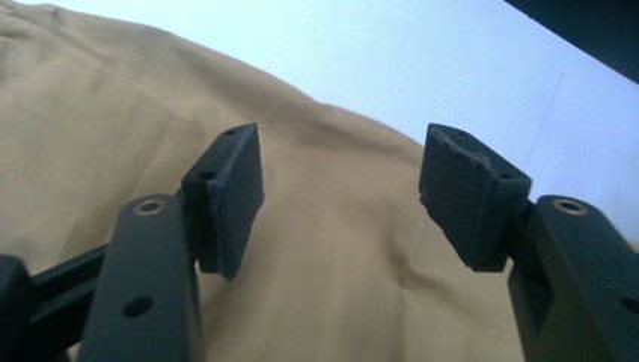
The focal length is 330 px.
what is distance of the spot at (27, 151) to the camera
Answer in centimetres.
14.5 centimetres
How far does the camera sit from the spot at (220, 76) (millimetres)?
194 millimetres
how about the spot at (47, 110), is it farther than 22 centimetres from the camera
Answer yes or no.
no
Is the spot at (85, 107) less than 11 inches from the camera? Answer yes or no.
yes
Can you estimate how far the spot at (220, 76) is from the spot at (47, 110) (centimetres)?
8.6 centimetres
